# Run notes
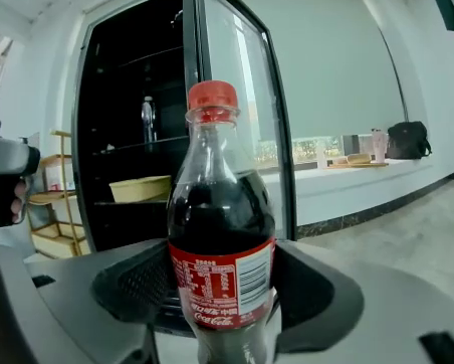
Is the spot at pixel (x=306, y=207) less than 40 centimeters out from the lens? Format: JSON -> {"answer": false}
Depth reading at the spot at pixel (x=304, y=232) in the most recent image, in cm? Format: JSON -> {"answer_cm": 86.0}
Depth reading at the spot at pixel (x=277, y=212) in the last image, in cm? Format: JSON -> {"answer_cm": 49.2}
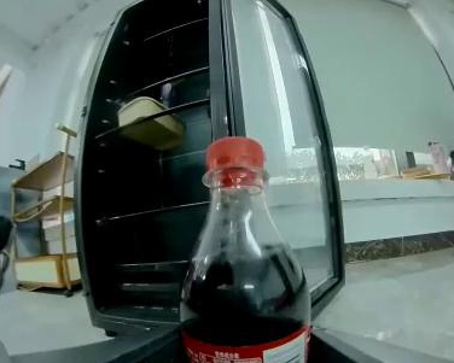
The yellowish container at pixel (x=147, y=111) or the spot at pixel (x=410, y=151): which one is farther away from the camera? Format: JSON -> {"answer": "spot at pixel (x=410, y=151)"}
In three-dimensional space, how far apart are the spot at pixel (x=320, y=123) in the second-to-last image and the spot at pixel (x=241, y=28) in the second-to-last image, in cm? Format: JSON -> {"answer_cm": 88.6}
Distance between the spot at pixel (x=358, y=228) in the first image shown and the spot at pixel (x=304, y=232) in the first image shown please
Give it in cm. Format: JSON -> {"answer_cm": 41.8}
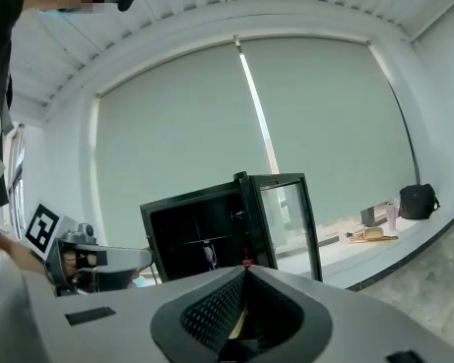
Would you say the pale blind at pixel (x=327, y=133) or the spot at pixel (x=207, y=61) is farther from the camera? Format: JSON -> {"answer": "spot at pixel (x=207, y=61)"}
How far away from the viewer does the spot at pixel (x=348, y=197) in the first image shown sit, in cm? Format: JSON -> {"answer_cm": 82.4}
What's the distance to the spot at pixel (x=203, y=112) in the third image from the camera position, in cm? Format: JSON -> {"answer_cm": 124.1}
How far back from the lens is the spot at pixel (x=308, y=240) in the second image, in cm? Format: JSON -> {"answer_cm": 36.7}
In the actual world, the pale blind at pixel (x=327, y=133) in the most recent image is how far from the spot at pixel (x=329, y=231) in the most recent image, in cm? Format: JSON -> {"answer_cm": 86.8}
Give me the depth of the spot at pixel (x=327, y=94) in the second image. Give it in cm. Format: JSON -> {"answer_cm": 107.5}
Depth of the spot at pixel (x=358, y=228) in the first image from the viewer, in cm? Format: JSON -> {"answer_cm": 83.4}
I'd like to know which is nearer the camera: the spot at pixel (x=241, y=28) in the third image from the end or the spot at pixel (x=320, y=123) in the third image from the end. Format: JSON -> {"answer": "spot at pixel (x=241, y=28) in the third image from the end"}
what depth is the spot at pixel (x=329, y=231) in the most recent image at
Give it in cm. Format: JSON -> {"answer_cm": 106.1}
